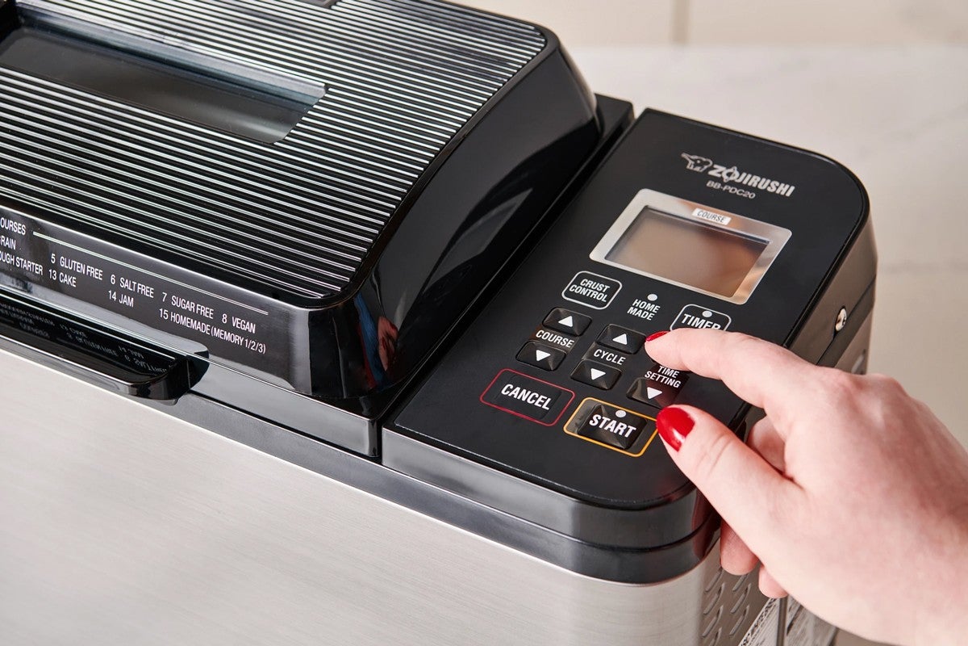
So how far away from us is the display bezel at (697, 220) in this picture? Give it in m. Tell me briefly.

The display bezel at (697, 220) lies at roughly 0.663 m from the camera.

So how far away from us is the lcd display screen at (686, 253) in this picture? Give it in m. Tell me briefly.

The lcd display screen at (686, 253) lies at roughly 0.652 m from the camera.

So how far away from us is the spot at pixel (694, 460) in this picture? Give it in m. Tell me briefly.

The spot at pixel (694, 460) lies at roughly 0.561 m from the camera.

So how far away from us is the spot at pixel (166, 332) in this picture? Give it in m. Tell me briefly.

The spot at pixel (166, 332) lies at roughly 0.618 m from the camera.

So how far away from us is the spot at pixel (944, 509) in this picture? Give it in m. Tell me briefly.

The spot at pixel (944, 509) lies at roughly 0.553 m from the camera.

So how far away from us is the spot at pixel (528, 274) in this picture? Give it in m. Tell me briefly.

The spot at pixel (528, 274) lies at roughly 0.645 m from the camera.

